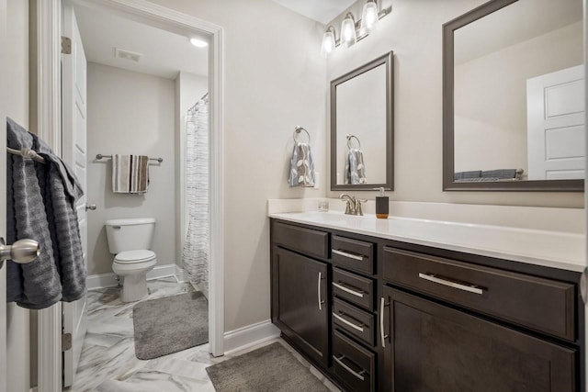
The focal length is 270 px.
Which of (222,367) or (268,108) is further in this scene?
(268,108)

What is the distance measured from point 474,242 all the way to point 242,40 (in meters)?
1.78

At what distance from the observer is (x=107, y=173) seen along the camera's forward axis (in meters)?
2.98

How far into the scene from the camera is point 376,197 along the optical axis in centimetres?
171

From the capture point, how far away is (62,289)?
3.18 feet

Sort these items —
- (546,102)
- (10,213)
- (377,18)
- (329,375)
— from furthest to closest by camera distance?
(377,18), (329,375), (546,102), (10,213)

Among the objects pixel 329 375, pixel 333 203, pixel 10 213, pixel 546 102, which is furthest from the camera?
pixel 333 203

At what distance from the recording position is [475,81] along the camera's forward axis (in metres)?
1.36

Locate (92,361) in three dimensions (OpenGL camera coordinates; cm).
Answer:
(-122, -100, -166)

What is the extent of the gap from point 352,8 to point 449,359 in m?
2.21

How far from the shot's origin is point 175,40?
2.46 meters

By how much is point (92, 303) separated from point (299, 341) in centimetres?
206

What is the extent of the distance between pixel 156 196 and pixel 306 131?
2083mm

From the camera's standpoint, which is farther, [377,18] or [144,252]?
[144,252]

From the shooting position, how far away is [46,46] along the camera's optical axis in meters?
1.26

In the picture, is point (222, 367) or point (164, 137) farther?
point (164, 137)

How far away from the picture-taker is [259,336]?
190cm

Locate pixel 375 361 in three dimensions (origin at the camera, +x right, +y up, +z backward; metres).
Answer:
(0.35, -0.70, -1.17)

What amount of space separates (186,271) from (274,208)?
149 centimetres

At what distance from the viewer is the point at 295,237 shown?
65.5 inches

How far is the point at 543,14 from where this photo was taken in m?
1.16

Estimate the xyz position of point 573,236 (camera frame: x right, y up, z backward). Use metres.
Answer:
(1.04, -0.15, -1.02)

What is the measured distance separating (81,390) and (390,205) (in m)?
1.99
